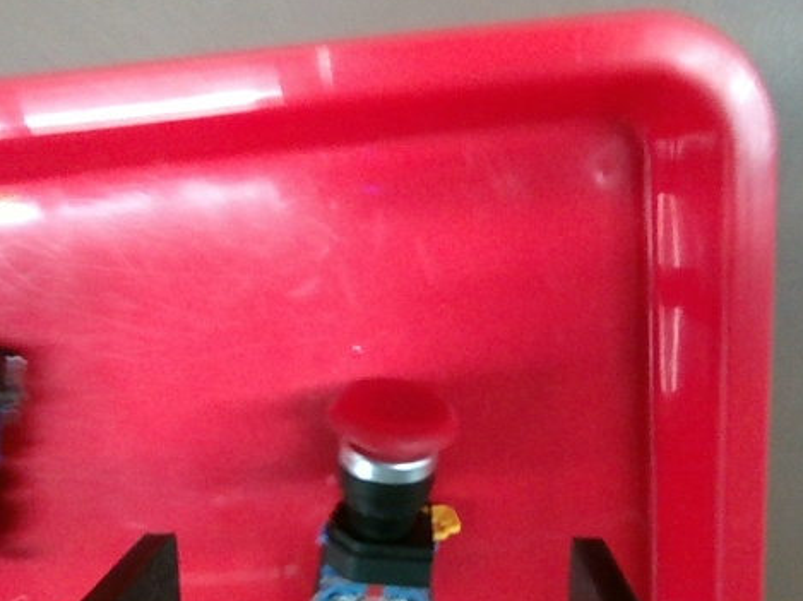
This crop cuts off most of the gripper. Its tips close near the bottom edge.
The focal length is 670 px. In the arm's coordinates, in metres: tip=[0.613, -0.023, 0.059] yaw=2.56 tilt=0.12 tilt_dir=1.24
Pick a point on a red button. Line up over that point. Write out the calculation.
Red button: pixel (382, 509)
Going straight down, the gripper lands at: (377, 519)
Error right in the image ≈ 0.001 m
Error up in the image ≈ 0.003 m
Image right, in the arm's axes = (cos(yaw), sin(yaw)) = (cos(2.56), sin(2.56)) = (-0.836, 0.549)
Image up, in the arm's axes = (-sin(yaw), cos(yaw)) = (-0.549, -0.836)
Move = error right × image right + error up × image up = 0.001 × (-0.836, 0.549) + 0.003 × (-0.549, -0.836) = (-0.002, -0.002) m
New position = tip + move = (0.613, -0.023) + (-0.002, -0.002) = (0.611, -0.025) m
Distance to move = √((-0.002)² + (-0.002)²) = 0.003 m
Already lined up (within 0.02 m)? 0.003 < 0.02, so yes
